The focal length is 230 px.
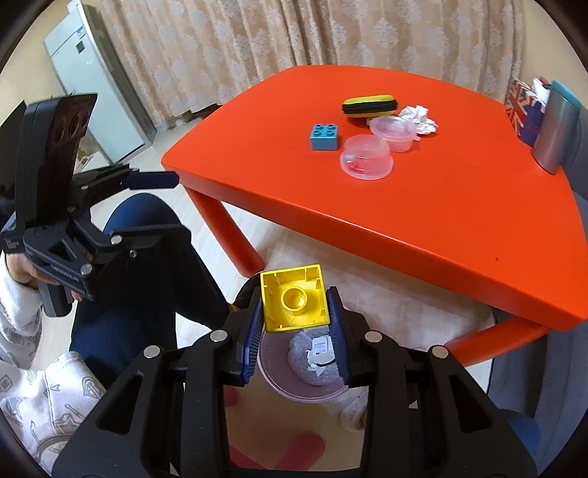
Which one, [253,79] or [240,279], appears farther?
[253,79]

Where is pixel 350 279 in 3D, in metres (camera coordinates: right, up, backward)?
(0.170, -0.126, -0.660)

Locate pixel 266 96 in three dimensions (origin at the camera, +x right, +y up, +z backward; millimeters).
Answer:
(-61, 309, -420)

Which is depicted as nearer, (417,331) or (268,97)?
(268,97)

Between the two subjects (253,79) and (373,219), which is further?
(253,79)

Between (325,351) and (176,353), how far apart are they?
0.512 metres

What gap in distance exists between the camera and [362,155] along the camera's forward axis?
211 mm

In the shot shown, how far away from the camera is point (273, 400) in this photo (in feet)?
1.621

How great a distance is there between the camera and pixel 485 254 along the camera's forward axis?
149 millimetres

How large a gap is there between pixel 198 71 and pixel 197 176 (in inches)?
58.02

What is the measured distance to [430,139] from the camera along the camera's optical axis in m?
0.245

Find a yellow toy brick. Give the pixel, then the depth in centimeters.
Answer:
[294, 300], 11.3 centimeters

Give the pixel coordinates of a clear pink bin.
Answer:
(271,379)

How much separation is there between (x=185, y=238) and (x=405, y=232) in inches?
6.84

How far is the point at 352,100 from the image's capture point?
259 millimetres

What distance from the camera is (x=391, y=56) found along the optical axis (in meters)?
0.804

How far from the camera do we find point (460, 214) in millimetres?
176

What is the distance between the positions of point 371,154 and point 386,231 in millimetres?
83

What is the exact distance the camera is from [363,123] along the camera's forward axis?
11.34 inches
